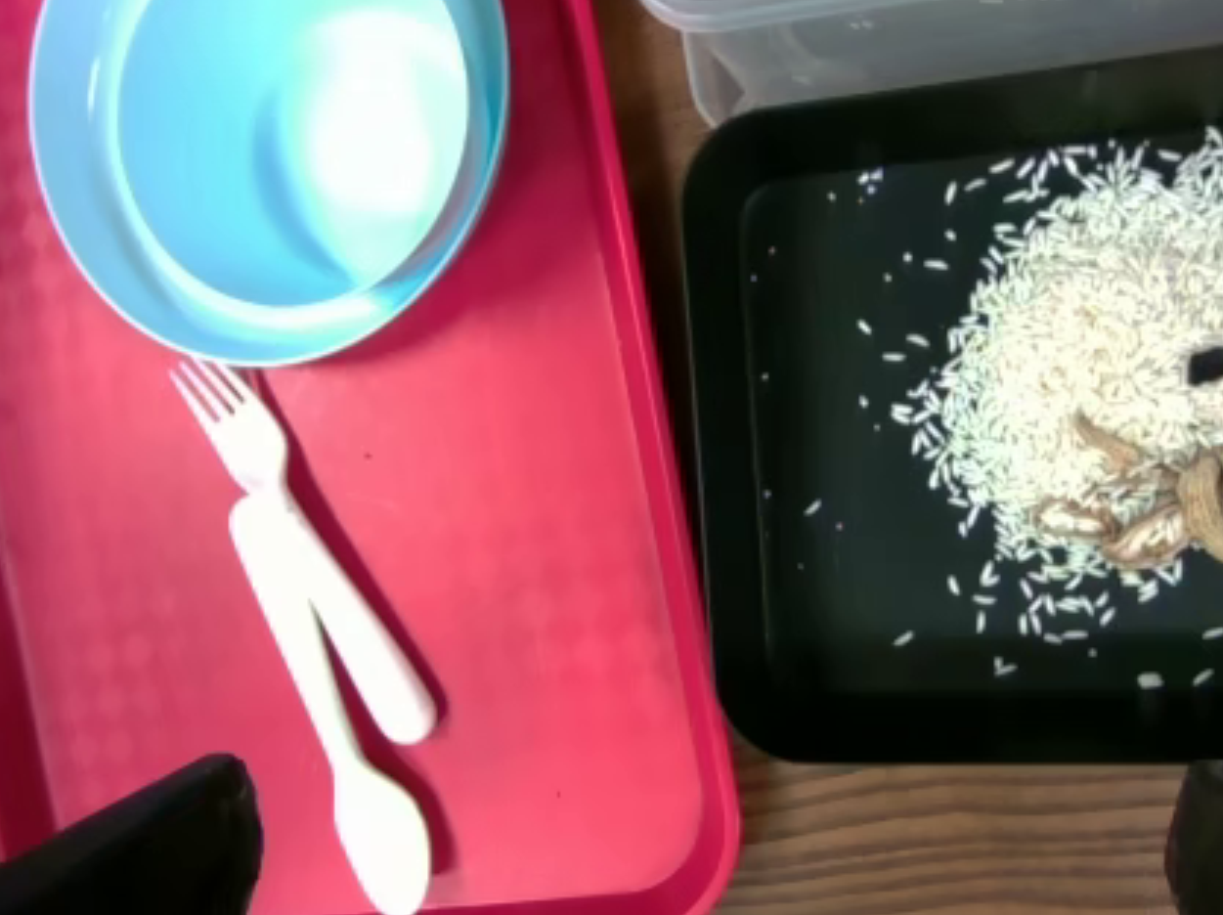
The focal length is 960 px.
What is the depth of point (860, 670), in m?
0.304
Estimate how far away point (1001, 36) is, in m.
0.230
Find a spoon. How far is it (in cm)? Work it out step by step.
Position in the image: (379, 813)
Opposite edges: (234, 506), (417, 909)
Size in the image = √((417 − 234)² + (909 − 506)²) = 443 px
True size ≈ 15.7 cm
Depth = focal length × true size ÷ size in the image = 960 × 15.7 ÷ 443 = 34.0 cm
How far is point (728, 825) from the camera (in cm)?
30.2
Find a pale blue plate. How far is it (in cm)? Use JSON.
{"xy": [268, 63], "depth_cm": 33.2}
